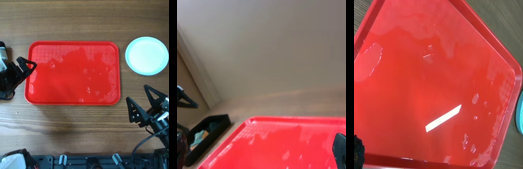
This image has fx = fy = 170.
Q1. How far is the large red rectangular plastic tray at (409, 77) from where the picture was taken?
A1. 25.7 cm

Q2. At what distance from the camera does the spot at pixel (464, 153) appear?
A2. 35.5 cm

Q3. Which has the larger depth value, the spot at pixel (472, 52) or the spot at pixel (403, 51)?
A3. the spot at pixel (472, 52)

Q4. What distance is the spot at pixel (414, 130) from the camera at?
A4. 27.3 cm

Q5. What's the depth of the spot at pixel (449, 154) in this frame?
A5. 32.7 cm

